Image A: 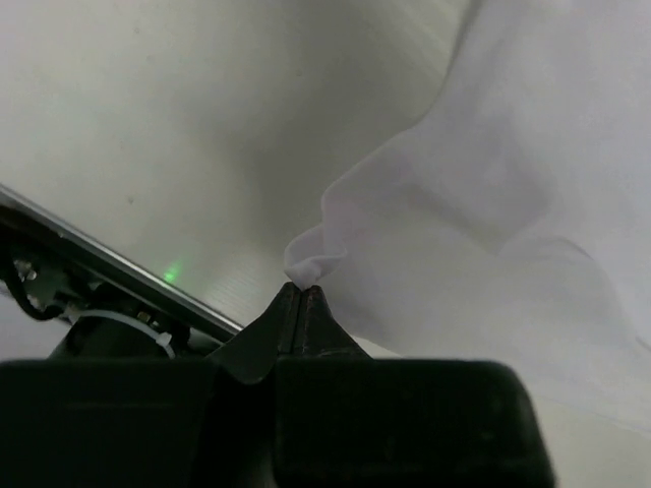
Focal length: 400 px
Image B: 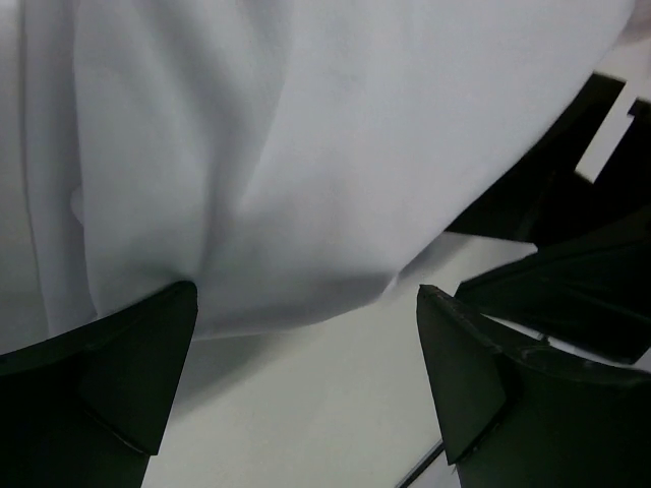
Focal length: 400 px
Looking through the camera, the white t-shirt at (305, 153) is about 0.136 m away.
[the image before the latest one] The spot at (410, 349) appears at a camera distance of 0.222 m.
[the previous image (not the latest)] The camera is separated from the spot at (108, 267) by 0.236 m.
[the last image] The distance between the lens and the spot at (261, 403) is 0.208 m.
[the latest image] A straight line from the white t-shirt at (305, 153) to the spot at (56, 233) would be 0.080 m long.
